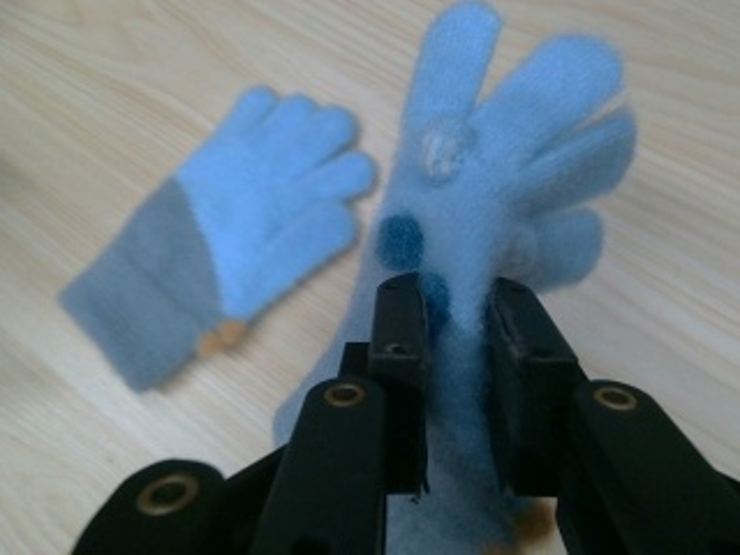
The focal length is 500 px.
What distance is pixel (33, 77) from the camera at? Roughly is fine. about 256 mm
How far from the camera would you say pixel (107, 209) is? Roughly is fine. about 229 mm
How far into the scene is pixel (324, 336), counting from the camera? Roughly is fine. about 200 mm
